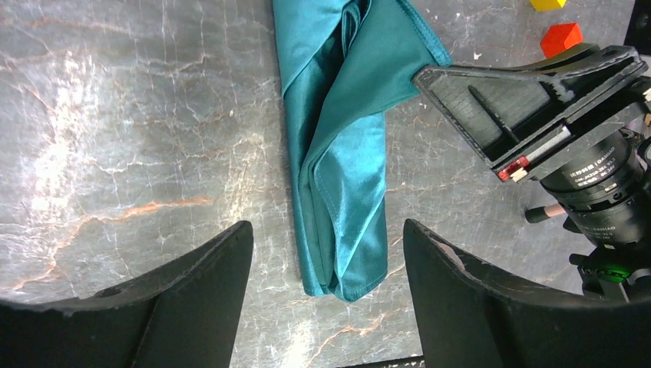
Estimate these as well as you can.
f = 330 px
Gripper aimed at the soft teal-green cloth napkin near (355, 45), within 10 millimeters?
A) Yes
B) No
B
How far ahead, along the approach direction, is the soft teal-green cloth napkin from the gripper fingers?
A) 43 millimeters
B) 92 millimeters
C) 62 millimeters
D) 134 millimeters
D
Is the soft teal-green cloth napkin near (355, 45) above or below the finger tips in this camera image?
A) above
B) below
A
